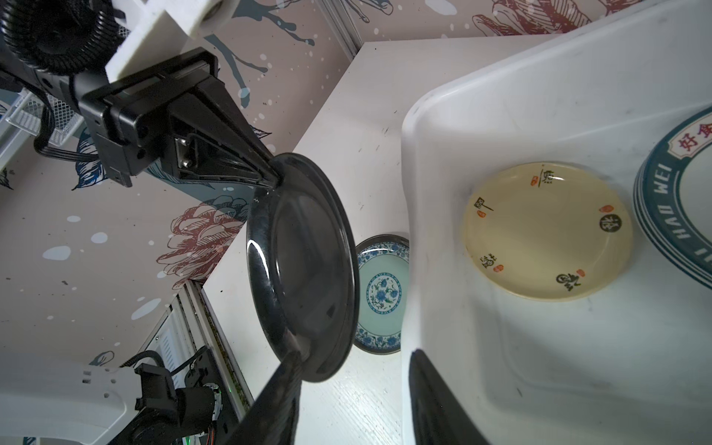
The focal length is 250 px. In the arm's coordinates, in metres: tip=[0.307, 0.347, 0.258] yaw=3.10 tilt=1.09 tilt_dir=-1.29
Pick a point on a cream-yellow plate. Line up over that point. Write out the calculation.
Cream-yellow plate: pixel (547, 231)
Spot straight below the gripper: (450, 370)
Offset right in the image ≈ 0.116 m
Offset up in the image ≈ 0.126 m
Image right, in the arm's axes = (cos(yaw), sin(yaw)) = (cos(3.10), sin(3.10)) = (-0.999, 0.042)
Image up, in the arm's axes = (-sin(yaw), cos(yaw)) = (-0.042, -0.999)
Move = offset right × image right + offset up × image up = 0.116 × (-0.999, 0.042) + 0.126 × (-0.042, -0.999) = (-0.121, -0.121) m
Goal = tip + move = (0.307, 0.347) + (-0.121, -0.121) = (0.186, 0.226) m
Distance to move = √((-0.121)² + (-0.121)²) = 0.171 m
Lined up already (within 0.02 m)? 0.171 ≥ 0.02, so no
